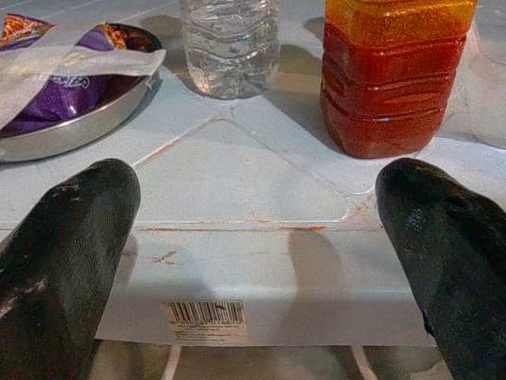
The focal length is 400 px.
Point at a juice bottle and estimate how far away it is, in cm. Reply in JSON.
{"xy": [399, 36], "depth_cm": 15.7}
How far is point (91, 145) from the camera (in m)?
0.227
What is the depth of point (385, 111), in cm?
17.8
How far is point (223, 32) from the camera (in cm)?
23.2
